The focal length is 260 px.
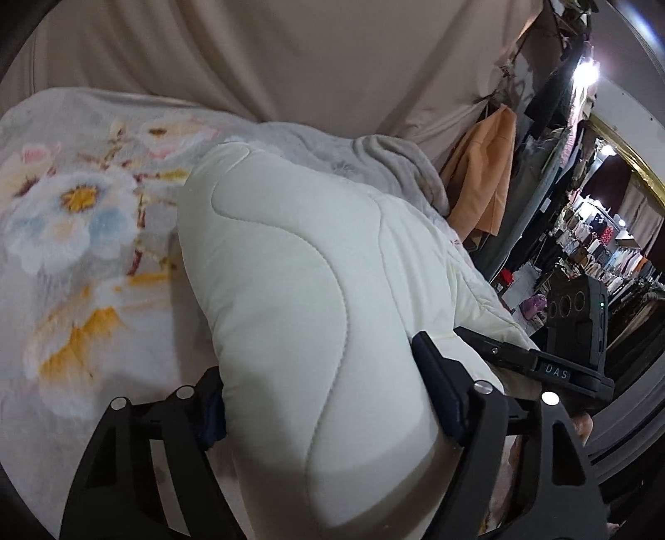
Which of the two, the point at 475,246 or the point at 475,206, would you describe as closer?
the point at 475,206

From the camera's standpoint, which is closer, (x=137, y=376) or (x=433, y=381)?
(x=433, y=381)

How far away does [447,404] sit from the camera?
7.3 cm

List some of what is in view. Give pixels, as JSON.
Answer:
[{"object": "bunched white quilted jacket", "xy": [291, 283]}, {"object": "plush floral blanket", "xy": [75, 233]}]

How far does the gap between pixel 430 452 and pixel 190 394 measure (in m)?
0.085

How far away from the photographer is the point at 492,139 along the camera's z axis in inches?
25.76

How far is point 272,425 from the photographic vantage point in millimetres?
72

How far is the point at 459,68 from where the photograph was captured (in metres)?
0.511

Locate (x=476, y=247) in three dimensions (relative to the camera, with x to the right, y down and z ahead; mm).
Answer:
(543, -86, 854)

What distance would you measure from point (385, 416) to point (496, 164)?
864 mm

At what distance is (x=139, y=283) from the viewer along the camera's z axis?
7.52 inches

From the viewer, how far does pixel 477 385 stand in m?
0.071

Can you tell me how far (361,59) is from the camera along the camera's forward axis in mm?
455

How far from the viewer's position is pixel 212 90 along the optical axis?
1.314 ft

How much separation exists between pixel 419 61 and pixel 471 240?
2.085ft

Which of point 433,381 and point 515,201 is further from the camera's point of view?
point 515,201

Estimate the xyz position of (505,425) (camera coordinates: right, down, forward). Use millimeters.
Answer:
(50, 45, 51)

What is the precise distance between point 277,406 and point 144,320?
6.87 inches
